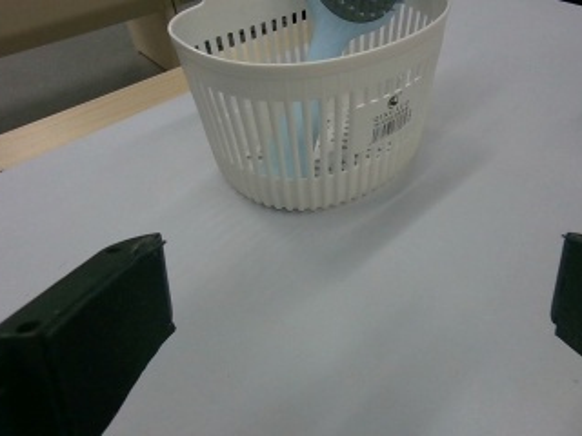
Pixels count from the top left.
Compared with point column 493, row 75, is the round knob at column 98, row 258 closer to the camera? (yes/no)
I can't answer that: there isn't a round knob in the photo.
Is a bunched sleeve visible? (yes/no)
no
